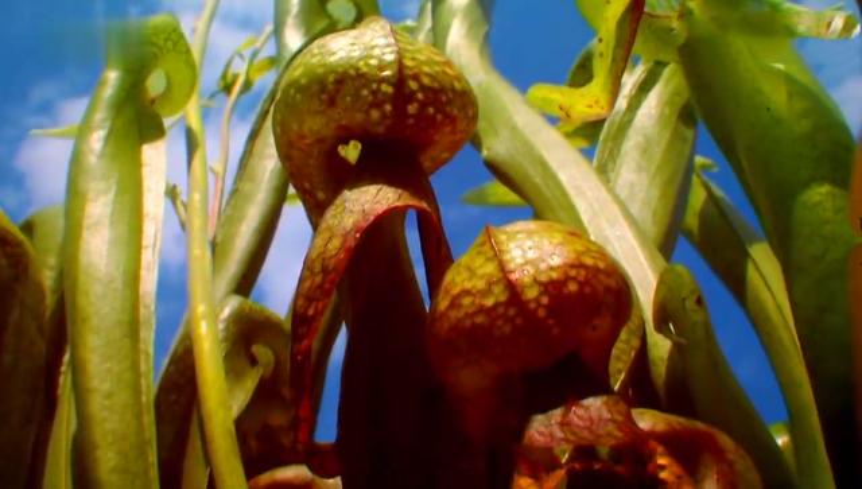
Operator: How far should the jaws open to grab the mottled pitcher dome located at x=368, y=107? Measure in inches.
Robot: 2.0 in.
Operator: What's the distance to the mottled pitcher dome located at x=368, y=107 from the camera position? Measure in inches.
Robot: 14.2 in.
